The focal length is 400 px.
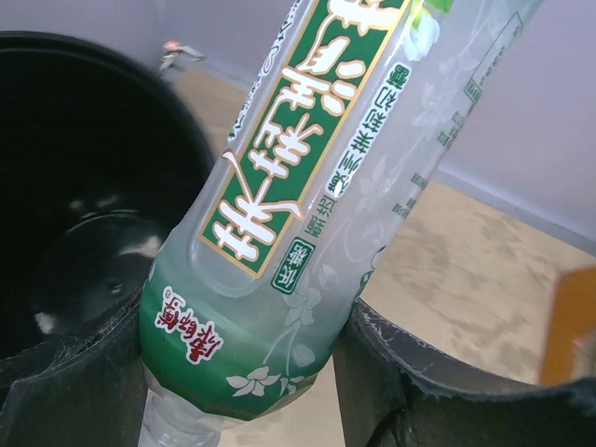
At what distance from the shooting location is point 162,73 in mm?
557

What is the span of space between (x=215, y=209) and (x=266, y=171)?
1.7 cm

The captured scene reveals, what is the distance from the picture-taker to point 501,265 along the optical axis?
570mm

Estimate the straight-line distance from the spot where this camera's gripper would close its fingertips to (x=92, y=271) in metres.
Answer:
0.335

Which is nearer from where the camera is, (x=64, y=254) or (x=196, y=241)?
(x=196, y=241)

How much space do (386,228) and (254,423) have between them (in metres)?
0.412

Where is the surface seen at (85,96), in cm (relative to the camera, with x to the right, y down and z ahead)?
(-15.7, -9.4, 28.3)

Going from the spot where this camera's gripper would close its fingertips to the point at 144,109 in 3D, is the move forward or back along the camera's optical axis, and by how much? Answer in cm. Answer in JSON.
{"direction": "forward", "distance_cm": 12.7}

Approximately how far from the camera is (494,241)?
58.1 cm

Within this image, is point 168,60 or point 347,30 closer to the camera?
point 347,30

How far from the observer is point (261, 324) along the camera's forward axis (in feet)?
0.321

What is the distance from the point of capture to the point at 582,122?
1.467 feet

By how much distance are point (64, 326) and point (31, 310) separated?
0.037 m

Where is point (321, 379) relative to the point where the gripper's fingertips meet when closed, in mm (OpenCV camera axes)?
(47, 158, 326)

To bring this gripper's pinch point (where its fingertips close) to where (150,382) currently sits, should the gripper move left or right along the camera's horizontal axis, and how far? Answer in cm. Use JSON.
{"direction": "left", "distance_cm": 2.3}

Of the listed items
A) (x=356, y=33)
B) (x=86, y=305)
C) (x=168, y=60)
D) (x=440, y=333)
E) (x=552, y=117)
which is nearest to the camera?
(x=356, y=33)

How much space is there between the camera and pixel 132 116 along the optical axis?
0.951ft

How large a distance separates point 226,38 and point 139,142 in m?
0.282

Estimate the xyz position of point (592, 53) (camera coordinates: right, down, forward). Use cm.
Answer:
(26.3, -15.2, 38.1)

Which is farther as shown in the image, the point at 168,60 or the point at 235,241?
the point at 168,60

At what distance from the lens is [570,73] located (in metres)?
0.404

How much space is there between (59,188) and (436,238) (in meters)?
0.463

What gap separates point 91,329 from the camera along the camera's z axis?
0.094 metres

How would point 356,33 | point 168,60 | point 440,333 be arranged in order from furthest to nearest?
point 168,60 > point 440,333 > point 356,33

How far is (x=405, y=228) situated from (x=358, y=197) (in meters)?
0.481

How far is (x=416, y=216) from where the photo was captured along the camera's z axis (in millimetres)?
567

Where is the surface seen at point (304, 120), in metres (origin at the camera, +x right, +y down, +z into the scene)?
(0.001, -0.023, 0.093)
